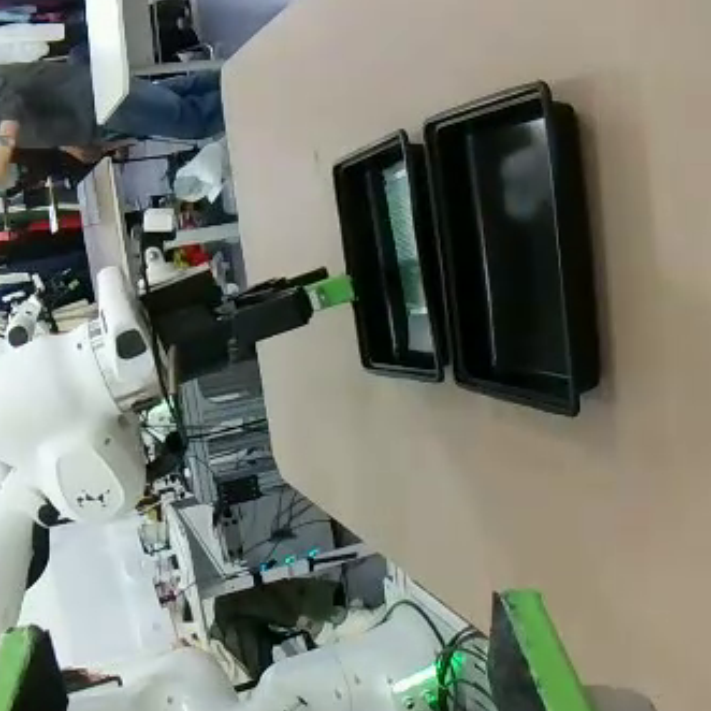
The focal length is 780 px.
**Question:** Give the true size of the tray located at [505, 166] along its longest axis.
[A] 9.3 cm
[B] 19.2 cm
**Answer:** [B]

